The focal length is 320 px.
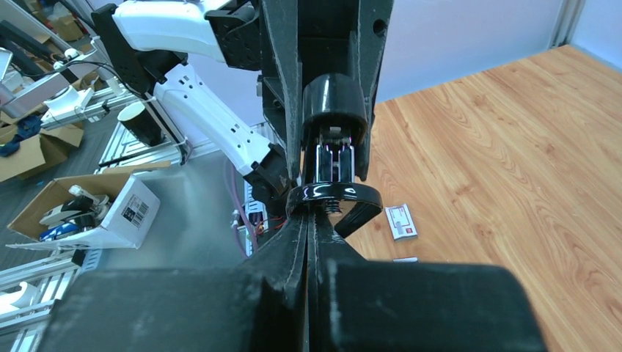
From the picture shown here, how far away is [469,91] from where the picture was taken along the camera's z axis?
29.06 inches

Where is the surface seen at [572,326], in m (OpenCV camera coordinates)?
(0.335, 0.193, 0.395)

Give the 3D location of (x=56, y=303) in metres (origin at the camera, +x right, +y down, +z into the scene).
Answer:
(-0.477, 0.245, 0.592)

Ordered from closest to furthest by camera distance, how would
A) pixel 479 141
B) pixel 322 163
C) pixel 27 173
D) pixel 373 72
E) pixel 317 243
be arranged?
1. pixel 317 243
2. pixel 322 163
3. pixel 373 72
4. pixel 479 141
5. pixel 27 173

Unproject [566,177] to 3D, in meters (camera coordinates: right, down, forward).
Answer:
(0.441, 0.005, 0.531)

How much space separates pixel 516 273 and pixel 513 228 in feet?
0.25

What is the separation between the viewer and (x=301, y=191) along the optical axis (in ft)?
0.41

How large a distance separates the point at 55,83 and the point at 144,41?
0.38m

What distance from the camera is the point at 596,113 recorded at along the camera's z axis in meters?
0.60

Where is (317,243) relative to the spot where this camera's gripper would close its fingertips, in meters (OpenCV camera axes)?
(0.009, 0.003, -0.055)

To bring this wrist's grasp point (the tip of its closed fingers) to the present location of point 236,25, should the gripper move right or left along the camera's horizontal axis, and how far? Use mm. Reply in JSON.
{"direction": "left", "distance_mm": 60}

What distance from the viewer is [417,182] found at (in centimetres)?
60.2

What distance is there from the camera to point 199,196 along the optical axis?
72.8cm

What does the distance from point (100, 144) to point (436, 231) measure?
114.90 inches

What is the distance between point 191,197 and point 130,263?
0.18 m

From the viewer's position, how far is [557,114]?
2.052 feet

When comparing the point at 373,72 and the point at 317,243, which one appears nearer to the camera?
the point at 317,243

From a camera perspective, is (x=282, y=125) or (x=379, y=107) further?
(x=379, y=107)

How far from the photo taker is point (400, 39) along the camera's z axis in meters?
0.74

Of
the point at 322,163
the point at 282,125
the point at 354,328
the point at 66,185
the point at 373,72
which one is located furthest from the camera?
the point at 66,185

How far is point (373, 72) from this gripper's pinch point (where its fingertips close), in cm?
8.3

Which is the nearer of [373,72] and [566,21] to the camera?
[373,72]

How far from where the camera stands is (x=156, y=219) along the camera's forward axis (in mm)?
714

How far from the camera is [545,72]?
2.345ft

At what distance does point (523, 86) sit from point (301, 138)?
755 millimetres

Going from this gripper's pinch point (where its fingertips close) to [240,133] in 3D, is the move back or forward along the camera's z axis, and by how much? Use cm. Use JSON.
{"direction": "forward", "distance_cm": 36.2}

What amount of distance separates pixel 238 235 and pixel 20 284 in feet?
1.56
